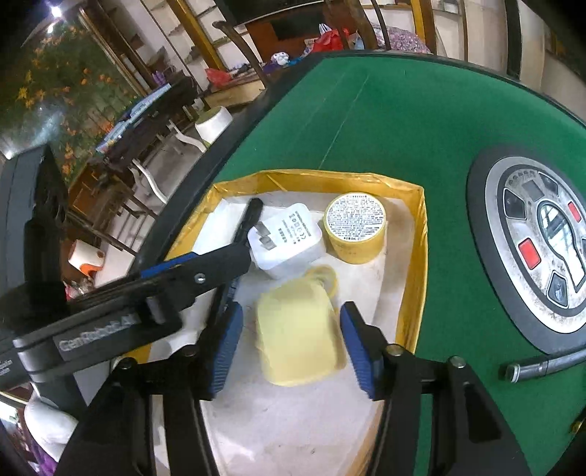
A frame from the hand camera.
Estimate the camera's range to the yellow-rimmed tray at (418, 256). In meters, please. 0.115
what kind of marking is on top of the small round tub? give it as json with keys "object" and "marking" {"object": "small round tub", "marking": "small printed text"}
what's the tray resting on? the tray is resting on a green tabletop.
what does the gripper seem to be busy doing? it seems to be picking up or putting down a pale yellow case at the tray.
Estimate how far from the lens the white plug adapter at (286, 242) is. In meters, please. 0.154
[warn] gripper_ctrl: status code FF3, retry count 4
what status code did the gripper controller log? status code FF3
